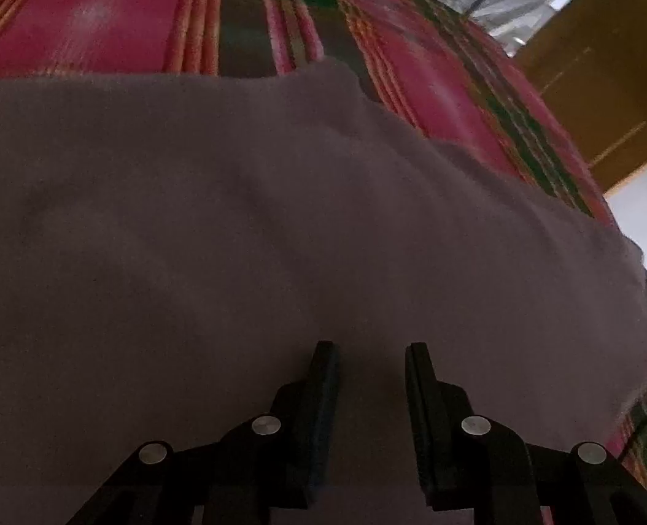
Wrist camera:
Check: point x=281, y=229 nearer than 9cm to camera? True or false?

false

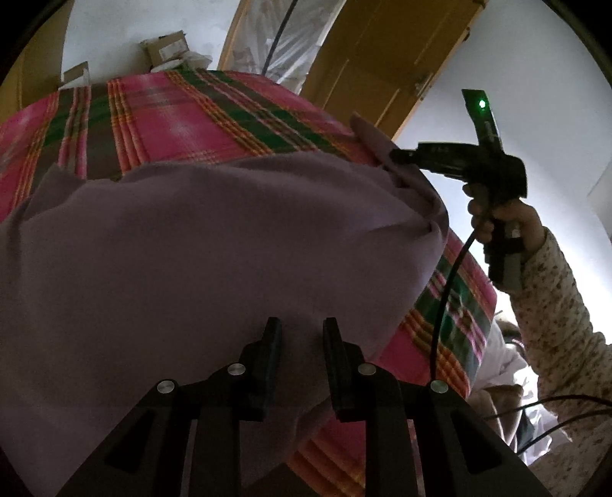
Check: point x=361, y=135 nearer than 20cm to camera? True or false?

false

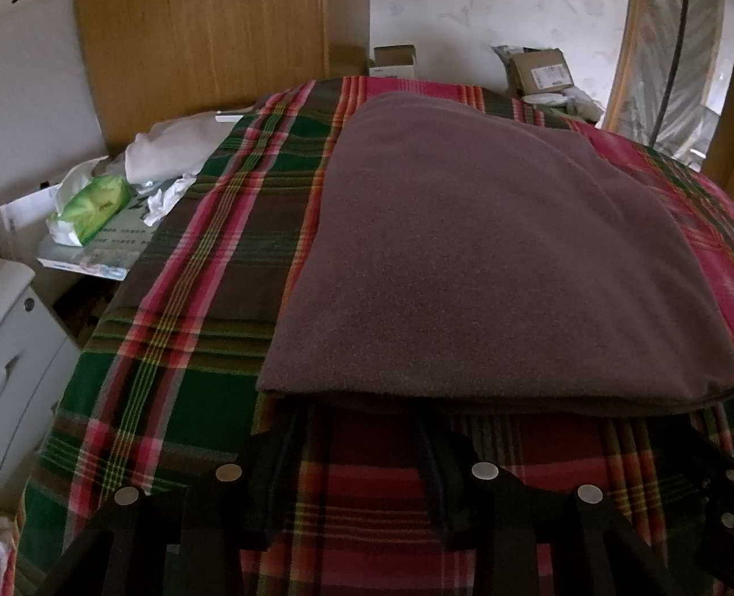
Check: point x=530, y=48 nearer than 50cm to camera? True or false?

false

